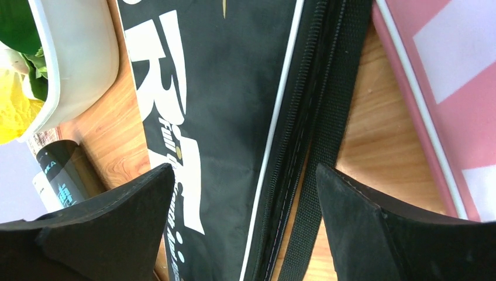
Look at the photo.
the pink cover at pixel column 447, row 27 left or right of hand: Right
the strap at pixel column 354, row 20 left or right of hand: Right
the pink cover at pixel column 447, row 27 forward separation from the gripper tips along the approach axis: 1.9cm
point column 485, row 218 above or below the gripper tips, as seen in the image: Below
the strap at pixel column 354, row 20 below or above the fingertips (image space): Above
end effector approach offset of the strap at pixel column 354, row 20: 4.3cm
